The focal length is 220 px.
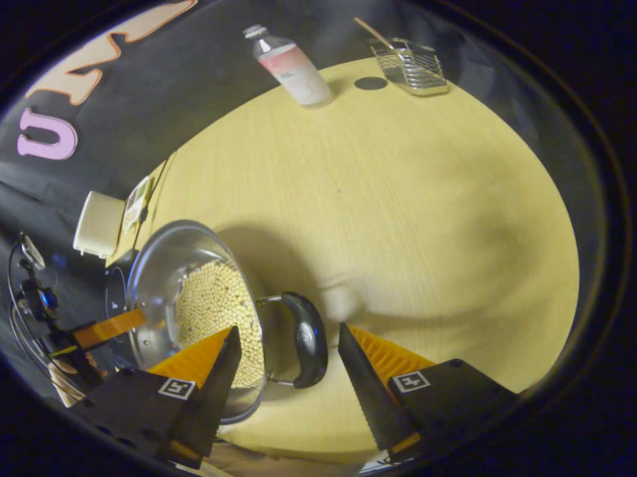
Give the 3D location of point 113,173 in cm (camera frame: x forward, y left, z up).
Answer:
(39.5, 61.3, 24.3)

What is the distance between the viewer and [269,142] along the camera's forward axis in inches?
11.44

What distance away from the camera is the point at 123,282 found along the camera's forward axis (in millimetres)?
287

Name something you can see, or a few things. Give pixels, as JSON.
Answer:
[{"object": "small bottle", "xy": [290, 66]}, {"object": "wire basket", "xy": [411, 66]}, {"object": "dark disc", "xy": [370, 84]}]

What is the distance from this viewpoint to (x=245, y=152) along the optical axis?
0.308m

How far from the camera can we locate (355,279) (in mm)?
188

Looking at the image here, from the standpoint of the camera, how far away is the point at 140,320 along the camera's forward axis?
0.700ft

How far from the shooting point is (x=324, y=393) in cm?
16.0

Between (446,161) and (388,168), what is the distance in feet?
0.220

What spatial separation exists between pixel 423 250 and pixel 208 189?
0.334 m

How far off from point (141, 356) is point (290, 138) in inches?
17.48

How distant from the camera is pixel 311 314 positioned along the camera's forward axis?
5.27 inches

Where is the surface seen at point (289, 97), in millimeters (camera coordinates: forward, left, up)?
(312, 40, 300)

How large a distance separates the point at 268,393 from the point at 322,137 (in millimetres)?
365

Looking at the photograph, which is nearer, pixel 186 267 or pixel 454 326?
pixel 454 326

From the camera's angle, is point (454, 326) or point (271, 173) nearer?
point (454, 326)

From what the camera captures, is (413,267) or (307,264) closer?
(413,267)

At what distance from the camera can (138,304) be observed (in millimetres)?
228
